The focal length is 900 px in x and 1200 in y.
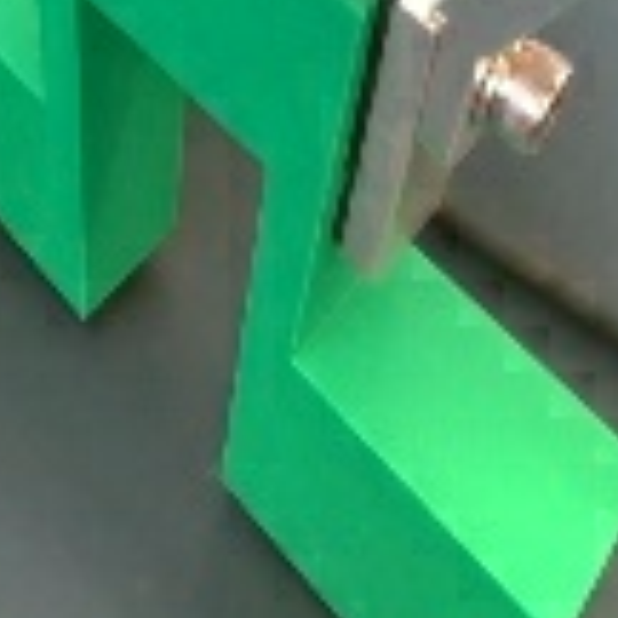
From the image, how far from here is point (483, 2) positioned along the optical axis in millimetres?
109

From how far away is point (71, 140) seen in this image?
6.85 inches

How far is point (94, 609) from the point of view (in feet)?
0.583

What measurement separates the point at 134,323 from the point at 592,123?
0.366 ft

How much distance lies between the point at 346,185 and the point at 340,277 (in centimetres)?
2.4

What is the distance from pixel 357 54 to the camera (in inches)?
4.62

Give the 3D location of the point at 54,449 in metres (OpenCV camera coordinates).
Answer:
(-0.056, 0.023, 0.193)

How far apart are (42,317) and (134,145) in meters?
0.043

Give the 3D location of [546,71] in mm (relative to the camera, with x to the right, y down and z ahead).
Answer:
(29, -22, 115)

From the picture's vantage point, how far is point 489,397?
0.163 metres

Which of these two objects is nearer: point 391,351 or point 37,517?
point 391,351

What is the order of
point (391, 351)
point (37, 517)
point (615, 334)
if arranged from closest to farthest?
point (391, 351) → point (37, 517) → point (615, 334)

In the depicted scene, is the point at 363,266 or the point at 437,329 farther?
the point at 437,329

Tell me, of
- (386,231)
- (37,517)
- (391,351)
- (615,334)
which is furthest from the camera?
(615,334)

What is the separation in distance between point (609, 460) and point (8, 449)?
0.393 feet

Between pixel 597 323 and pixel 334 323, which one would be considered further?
pixel 597 323

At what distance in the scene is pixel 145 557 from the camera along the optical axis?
18.4cm

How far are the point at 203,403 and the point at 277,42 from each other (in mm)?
92

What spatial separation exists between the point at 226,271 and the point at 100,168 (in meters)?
0.048

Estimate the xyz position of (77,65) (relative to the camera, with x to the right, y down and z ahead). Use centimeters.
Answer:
(-4.3, -3.4, 16.2)

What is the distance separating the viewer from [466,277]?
23.0 centimetres

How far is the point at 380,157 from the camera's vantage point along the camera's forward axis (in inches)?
5.04

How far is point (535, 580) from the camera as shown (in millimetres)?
150
